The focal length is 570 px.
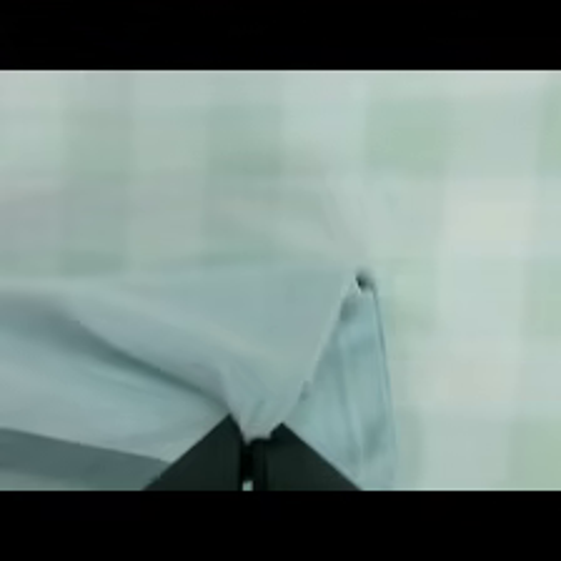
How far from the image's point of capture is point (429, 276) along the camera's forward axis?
283 millimetres

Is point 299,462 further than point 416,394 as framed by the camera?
No

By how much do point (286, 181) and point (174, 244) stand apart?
6.8 centimetres

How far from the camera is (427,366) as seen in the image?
11.19 inches

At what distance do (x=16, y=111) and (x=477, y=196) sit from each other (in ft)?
0.830

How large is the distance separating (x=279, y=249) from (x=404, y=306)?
2.73 inches

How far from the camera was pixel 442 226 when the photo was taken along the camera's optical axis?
0.281 metres

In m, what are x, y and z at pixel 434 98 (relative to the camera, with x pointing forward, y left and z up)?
(0.280, -0.093, 0.103)

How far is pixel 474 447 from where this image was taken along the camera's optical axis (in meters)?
0.282

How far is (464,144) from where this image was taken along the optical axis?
277mm

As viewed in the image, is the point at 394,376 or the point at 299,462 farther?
the point at 394,376

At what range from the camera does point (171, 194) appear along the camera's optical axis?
308 mm

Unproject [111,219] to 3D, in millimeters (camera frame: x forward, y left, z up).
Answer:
(315, 73, 51)

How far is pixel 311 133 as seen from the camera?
0.960 feet

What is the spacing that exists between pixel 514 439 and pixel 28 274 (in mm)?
269

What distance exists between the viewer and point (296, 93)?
0.294 metres

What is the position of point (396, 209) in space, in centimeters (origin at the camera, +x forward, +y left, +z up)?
(28.5, -7.6, 5.1)

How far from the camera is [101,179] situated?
0.316m

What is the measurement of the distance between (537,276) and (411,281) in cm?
5.7

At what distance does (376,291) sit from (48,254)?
0.181 m
